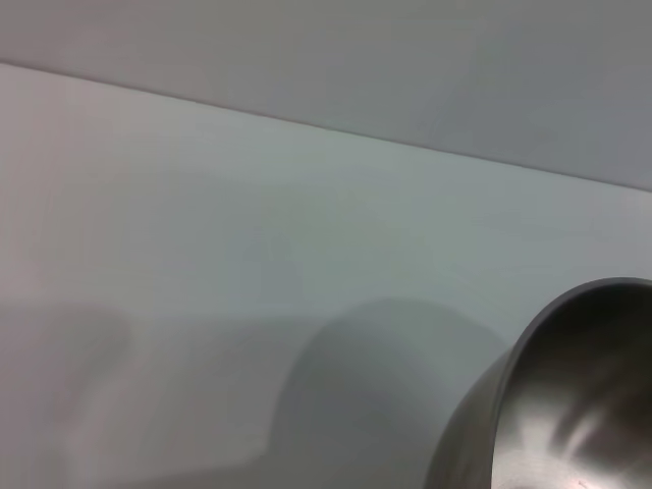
Looking through the camera, pixel (357, 364) is about 32.0 cm away.
From the camera's viewpoint, the farther of pixel (352, 52) and pixel (215, 412) is pixel (352, 52).
The distance of pixel (260, 180) from pixel (357, 364) is about 12.1 cm.
The camera sees pixel (94, 151) at a depth of 33.3 cm.
Between pixel (94, 151) and pixel (215, 412), the distance is 15.4 cm.
